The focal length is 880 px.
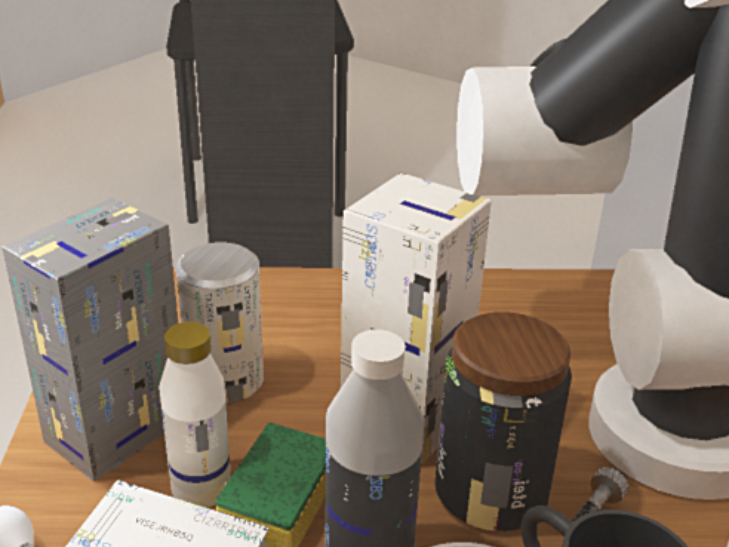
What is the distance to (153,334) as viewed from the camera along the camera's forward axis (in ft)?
2.114

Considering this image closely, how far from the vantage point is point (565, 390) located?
1.898ft

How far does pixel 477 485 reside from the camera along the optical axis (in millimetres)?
605

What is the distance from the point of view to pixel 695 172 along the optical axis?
1.937ft

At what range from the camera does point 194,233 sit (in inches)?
86.29

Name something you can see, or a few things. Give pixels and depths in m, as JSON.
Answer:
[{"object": "bottle", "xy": [194, 415], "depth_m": 0.587}, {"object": "box", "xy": [95, 329], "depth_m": 0.595}, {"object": "sponge", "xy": [279, 486], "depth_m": 0.609}]

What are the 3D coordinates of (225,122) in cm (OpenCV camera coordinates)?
(-27.7, -30.2, 174.6)

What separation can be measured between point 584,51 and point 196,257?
1.060ft

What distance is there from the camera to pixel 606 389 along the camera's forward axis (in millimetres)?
711

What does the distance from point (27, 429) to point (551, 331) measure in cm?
41.5

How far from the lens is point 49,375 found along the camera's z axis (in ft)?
2.040

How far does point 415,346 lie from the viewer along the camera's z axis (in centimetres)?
62.5

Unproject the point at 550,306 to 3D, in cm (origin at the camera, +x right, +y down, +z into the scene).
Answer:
(17.6, 3.1, 86.9)
